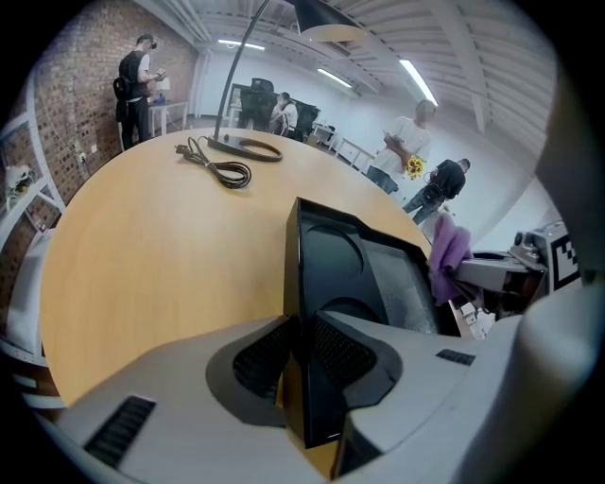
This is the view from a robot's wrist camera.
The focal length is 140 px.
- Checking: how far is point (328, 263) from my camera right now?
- Roughly 15.0 cm from the viewpoint.
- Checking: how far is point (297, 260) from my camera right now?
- Roughly 13.0 cm from the viewpoint.
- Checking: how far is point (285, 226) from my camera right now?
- Roughly 19.7 cm from the viewpoint.
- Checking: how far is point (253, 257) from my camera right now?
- Roughly 14.9 cm from the viewpoint.
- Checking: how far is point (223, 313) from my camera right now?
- Roughly 10.4 cm from the viewpoint.
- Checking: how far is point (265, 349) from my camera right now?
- Roughly 7.3 cm from the viewpoint.
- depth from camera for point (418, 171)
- It's roughly 99.7 cm from the lens.
